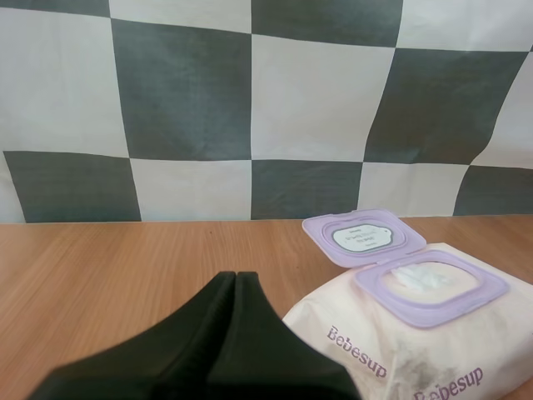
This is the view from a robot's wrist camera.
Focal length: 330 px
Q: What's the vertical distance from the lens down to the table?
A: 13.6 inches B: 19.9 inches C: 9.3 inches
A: C: 9.3 inches
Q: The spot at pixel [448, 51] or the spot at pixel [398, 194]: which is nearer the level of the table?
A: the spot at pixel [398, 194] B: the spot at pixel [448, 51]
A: A: the spot at pixel [398, 194]
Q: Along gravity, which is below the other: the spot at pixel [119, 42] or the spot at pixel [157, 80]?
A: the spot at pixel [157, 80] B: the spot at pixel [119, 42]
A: A: the spot at pixel [157, 80]
